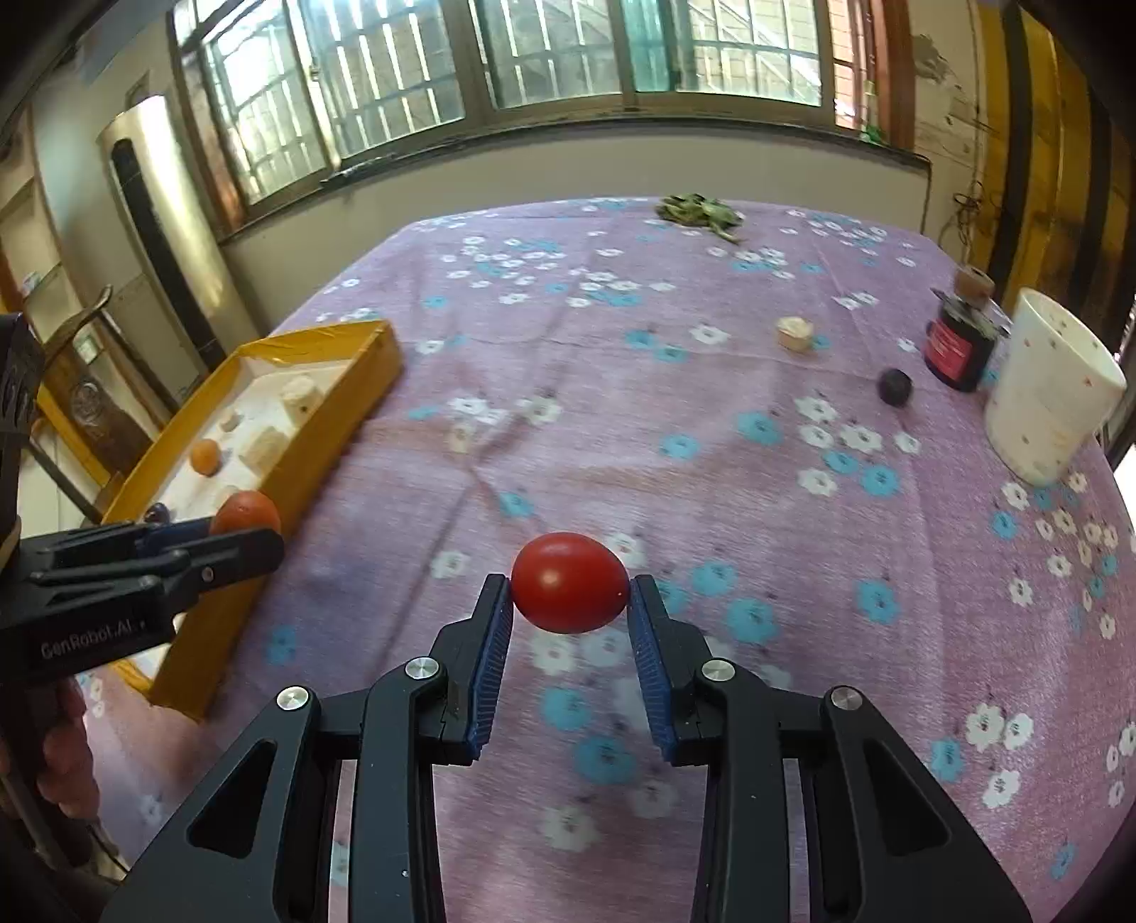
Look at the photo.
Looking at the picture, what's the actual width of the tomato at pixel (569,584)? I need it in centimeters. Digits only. 3.1
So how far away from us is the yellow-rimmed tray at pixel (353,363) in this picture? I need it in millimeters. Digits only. 271
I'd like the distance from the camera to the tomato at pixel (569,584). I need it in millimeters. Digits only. 108
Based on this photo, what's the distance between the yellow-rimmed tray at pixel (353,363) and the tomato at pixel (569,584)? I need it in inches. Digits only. 9.6
